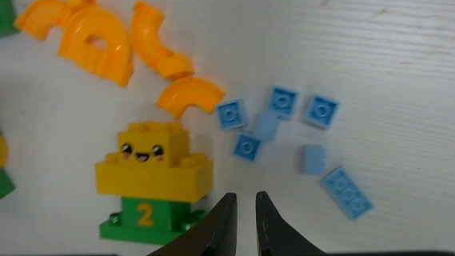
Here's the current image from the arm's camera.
Operator: What sign is the orange arch @ (93, 23)'s horizontal offset from centre if leftward counts as positive, positive or negative?
Robot: Positive
Operator: If objects were handed over in order from the top of the image to the bottom, which of the orange arch @ (93, 23) or the yellow brick @ (187, 183) would be handed over last?
Robot: The yellow brick
Operator: Supposing the image were spun a quarter turn four times, would the yellow brick @ (187, 183) lie to the left or right of the orange arch @ (93, 23)?
Robot: Right
